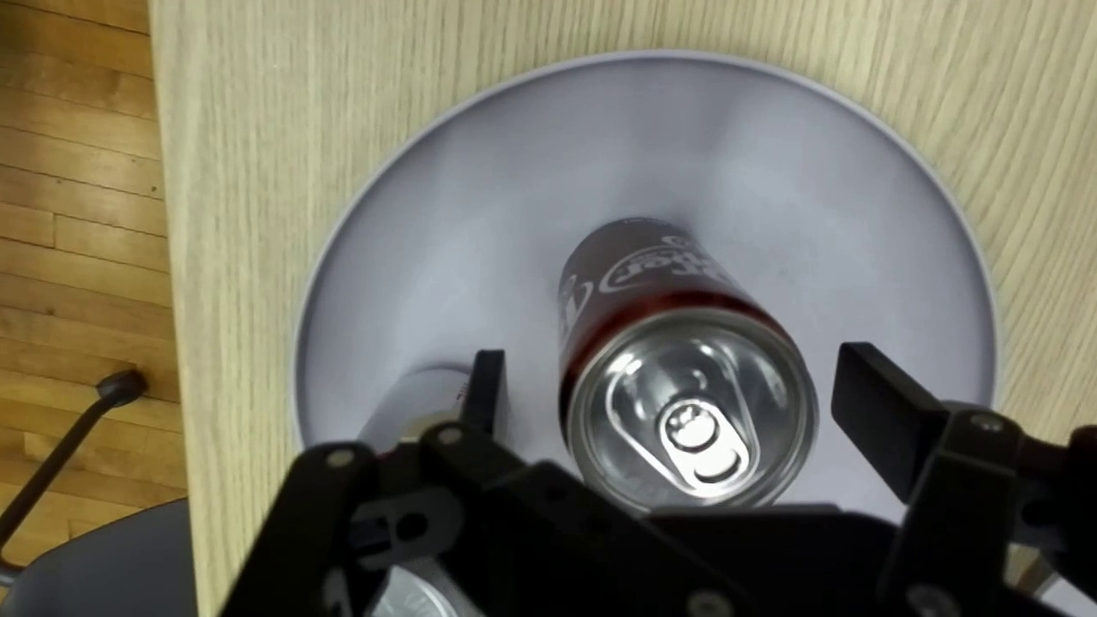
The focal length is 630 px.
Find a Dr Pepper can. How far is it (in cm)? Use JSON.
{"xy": [676, 343], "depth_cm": 13.7}
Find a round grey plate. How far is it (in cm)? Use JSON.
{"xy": [857, 214], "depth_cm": 22.5}
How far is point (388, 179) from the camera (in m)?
0.217
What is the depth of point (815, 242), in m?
0.229
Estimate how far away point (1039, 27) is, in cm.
20.8
